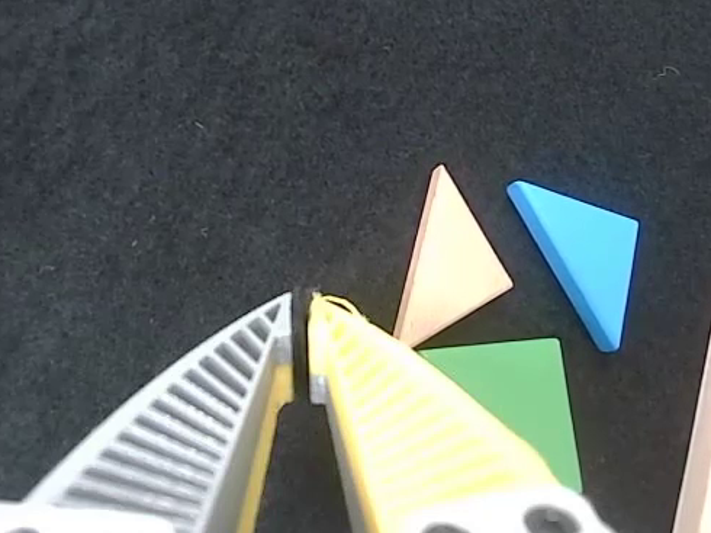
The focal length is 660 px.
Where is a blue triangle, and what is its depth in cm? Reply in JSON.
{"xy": [586, 241], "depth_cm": 16.5}
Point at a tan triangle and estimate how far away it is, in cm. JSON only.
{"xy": [457, 273], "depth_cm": 15.7}
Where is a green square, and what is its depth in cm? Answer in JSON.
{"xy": [515, 378], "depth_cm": 15.3}
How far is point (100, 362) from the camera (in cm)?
14.8
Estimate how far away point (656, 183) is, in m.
0.179
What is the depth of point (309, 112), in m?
0.169
